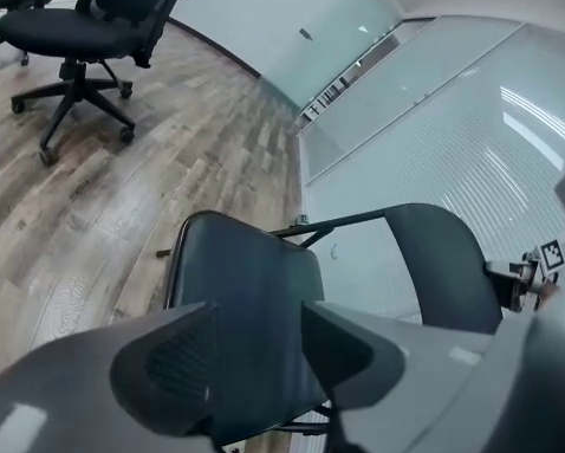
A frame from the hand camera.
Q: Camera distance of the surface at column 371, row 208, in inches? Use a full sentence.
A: The distance from the camera to the surface at column 371, row 208 is 36.3 inches.
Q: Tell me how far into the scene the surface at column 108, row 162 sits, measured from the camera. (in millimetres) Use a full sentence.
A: Relative to the camera, the surface at column 108, row 162 sits at a depth of 482 millimetres.
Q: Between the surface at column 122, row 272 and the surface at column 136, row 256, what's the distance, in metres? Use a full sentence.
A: The segment joining the surface at column 122, row 272 and the surface at column 136, row 256 has a length of 0.073 metres.
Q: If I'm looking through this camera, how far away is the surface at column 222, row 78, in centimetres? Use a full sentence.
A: The surface at column 222, row 78 has a depth from the camera of 147.0 centimetres.
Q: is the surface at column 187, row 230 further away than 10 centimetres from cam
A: Yes
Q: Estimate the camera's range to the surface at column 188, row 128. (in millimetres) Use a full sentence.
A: The range from the camera to the surface at column 188, row 128 is 876 millimetres.
